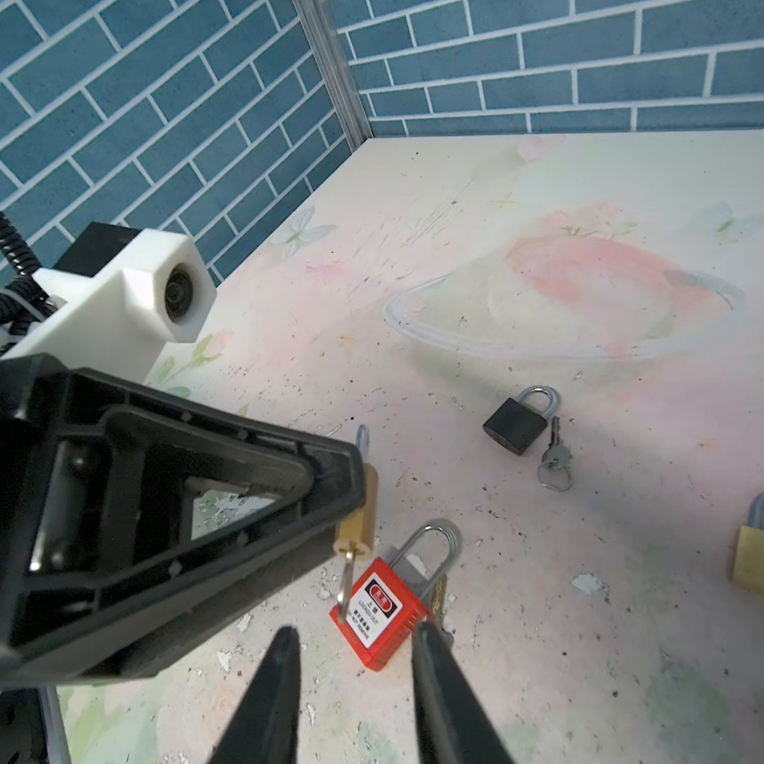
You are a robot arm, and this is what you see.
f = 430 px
Scanning the photo from top to bottom, which of the red safety padlock near (387, 608) or the black padlock near (514, 425) would you reach first?

the black padlock

If the red safety padlock near (387, 608) stays put and the black padlock near (514, 425) is nudged sideways toward it, is the black padlock near (514, 425) nudged left or right?

left

If this photo were flipped upside down, would the black padlock near (514, 425) appear below the red safety padlock near (387, 608)?

yes

Suppose each object is pasted where the other one was. Is the red safety padlock near (387, 608) now to the right or left of the black padlock near (514, 425)?

right

